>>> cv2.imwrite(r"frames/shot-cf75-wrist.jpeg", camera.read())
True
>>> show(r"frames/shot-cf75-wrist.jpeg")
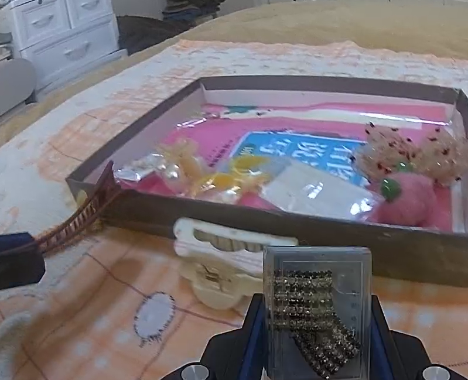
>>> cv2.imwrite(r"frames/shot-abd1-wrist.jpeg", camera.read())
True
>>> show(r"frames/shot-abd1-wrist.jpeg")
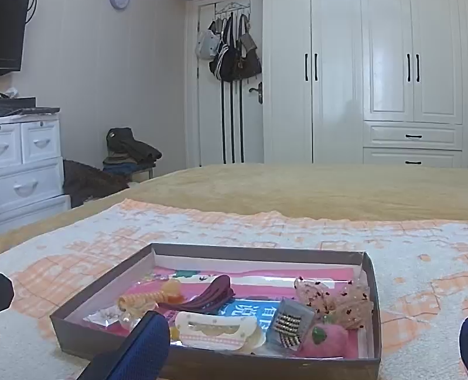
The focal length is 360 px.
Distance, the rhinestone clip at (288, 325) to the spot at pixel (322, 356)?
Approximately 40 mm
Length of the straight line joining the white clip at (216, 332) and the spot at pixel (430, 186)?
Approximately 1061 mm
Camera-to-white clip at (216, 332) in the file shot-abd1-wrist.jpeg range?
Approximately 269 mm
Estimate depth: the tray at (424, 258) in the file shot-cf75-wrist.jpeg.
Approximately 163 mm
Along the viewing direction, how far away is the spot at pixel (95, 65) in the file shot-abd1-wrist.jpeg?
Approximately 2382 mm
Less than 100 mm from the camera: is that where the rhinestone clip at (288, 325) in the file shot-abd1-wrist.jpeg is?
No
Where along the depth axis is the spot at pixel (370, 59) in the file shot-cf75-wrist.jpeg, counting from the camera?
Approximately 501 mm
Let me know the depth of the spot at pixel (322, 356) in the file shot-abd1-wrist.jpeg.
Approximately 262 mm
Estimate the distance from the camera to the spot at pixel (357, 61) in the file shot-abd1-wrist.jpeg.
Approximately 2550 mm
